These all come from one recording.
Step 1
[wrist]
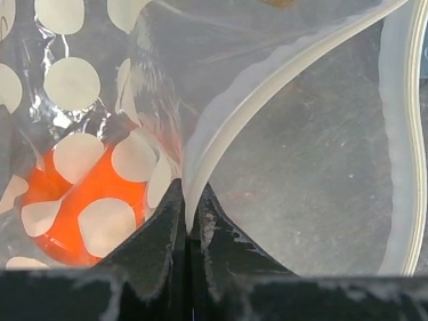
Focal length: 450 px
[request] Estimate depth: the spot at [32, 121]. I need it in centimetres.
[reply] 28.7 cm
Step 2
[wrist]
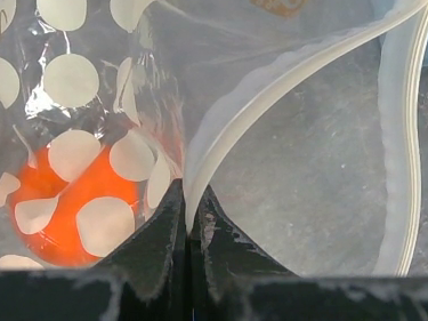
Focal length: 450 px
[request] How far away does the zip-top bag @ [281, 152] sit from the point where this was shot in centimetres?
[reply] 35.1 cm
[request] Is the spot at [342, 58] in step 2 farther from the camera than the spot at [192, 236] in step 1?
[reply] yes
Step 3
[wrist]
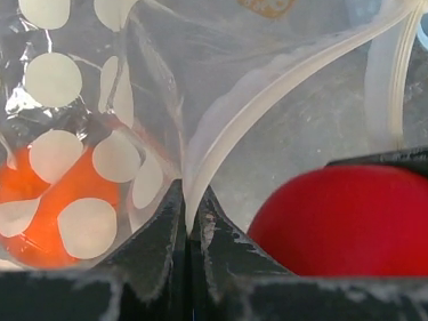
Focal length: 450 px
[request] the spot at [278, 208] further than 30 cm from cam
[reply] no
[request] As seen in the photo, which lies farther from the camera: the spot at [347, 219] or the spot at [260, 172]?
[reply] the spot at [260, 172]
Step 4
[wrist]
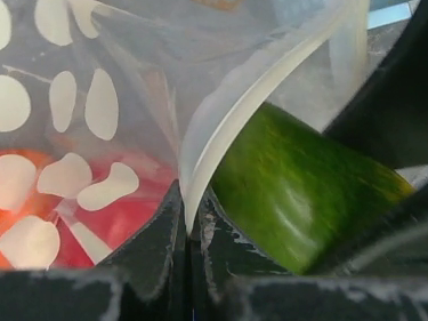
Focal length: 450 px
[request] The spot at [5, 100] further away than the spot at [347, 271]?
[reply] yes
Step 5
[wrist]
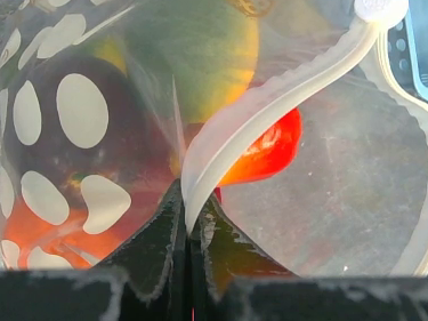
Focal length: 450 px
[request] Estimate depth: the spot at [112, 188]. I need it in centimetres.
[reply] 19.1 cm
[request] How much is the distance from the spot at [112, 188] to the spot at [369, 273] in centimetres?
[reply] 31.4 cm
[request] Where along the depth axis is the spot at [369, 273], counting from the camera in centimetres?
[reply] 42.6 cm
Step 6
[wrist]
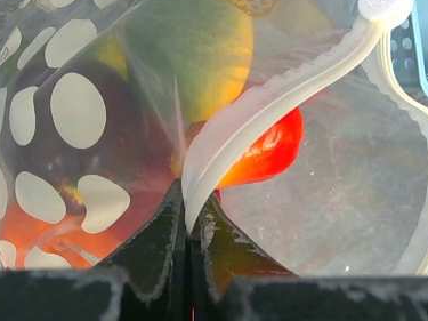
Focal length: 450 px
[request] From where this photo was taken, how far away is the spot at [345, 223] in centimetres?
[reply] 40.7 cm
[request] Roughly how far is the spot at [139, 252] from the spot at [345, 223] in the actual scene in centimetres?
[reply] 34.6 cm
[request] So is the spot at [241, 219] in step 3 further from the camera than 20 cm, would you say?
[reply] yes
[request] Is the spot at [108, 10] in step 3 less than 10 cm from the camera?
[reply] no
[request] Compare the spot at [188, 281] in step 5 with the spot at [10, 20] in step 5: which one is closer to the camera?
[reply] the spot at [188, 281] in step 5
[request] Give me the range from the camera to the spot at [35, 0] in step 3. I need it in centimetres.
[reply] 27.4 cm
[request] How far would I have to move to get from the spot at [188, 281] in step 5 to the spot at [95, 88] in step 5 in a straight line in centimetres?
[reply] 12.4 cm
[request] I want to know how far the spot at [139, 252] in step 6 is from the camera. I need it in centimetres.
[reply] 8.9 cm
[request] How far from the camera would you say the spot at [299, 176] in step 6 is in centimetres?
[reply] 38.5 cm
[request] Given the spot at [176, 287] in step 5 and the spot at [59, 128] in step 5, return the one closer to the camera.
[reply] the spot at [176, 287] in step 5
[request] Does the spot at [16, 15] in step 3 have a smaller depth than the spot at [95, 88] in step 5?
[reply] no
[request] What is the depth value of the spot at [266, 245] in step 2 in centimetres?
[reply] 35.5 cm
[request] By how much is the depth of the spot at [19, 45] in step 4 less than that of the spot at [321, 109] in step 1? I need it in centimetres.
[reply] 6.6 cm
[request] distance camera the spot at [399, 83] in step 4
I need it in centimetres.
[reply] 16.0 cm
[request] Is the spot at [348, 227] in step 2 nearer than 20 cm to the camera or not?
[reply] no
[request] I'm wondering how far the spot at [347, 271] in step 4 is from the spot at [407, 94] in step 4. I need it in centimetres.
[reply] 7.0 cm
